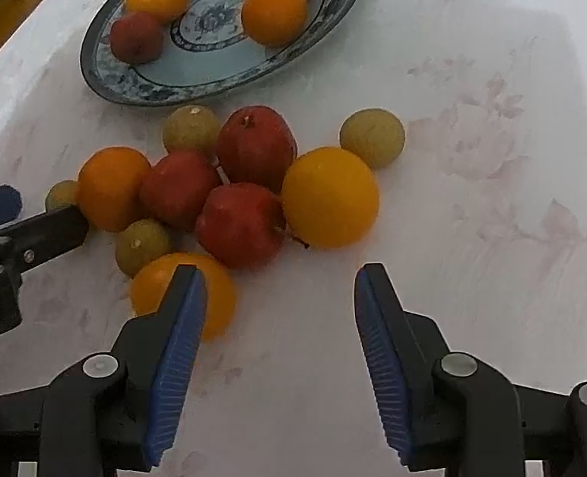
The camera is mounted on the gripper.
**Question:** Depth estimate for the spot at pixel [503, 337], please. I need it in mm.
**Answer:** 141

**Question:** Of the spot at pixel [295, 252] and the spot at pixel [414, 341], which sits deeper in the scene?
**Answer:** spot at pixel [295, 252]

**Question:** For this image, determine the depth of the spot at pixel [491, 353]. I need it in mm.
**Answer:** 140

**Question:** Checking: how far is the spot at pixel [83, 388] from my camera right now? I need it in mm.
**Answer:** 70

**Question:** what is distance of the spot at pixel [494, 187] to the camera
I need it in mm.
**Answer:** 165

**Question:** Need depth of the spot at pixel [299, 278] from the camera. I need it in mm.
**Answer:** 170

**Question:** Please give distance of the spot at pixel [414, 341] from the spot at pixel [491, 353]. I need it in mm.
**Answer:** 67

